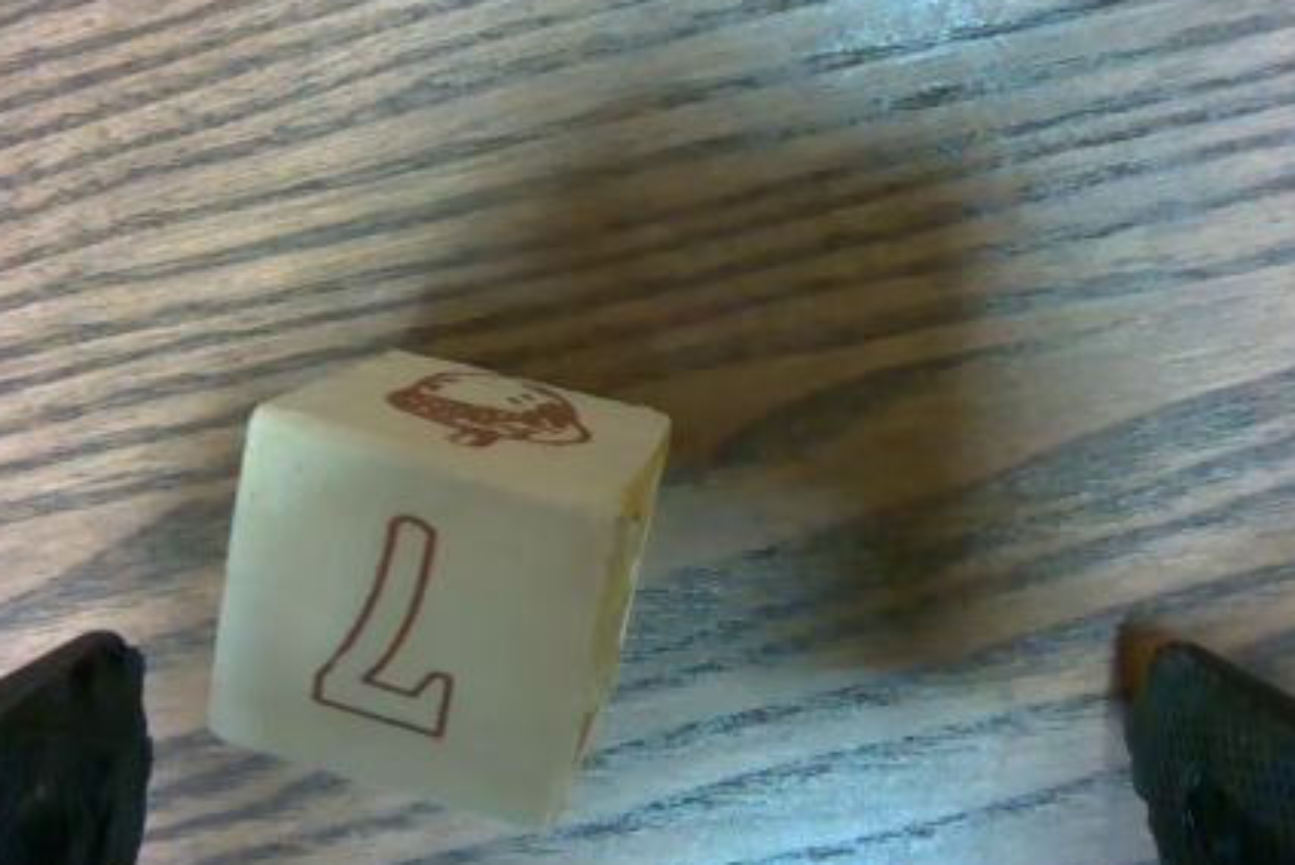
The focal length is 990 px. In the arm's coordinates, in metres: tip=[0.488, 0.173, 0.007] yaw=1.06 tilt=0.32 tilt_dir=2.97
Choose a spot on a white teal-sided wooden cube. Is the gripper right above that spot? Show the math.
White teal-sided wooden cube: at (447, 484)
Where the gripper would land: (670, 641)
Gap right in the image ≈ -0.014 m
Gap up in the image ≈ 0.025 m
Image right, in the arm's axes = (cos(yaw), sin(yaw)) = (cos(1.06), sin(1.06)) = (0.489, 0.872)
Image up, in the arm's axes = (-sin(yaw), cos(yaw)) = (-0.872, 0.489)
Move = gap right · image right + gap up · image up = -0.014 · (0.489, 0.872) + 0.025 · (-0.872, 0.489) = (-0.029, 0.000) m
Goal = tip + move = (0.488, 0.173) + (-0.029, 0.000) = (0.459, 0.173) m
Length of the move = √((-0.029)² + 0.000²) = 0.029 m
Lined up (within 0.02 m)? 0.029 ≥ 0.02, so no
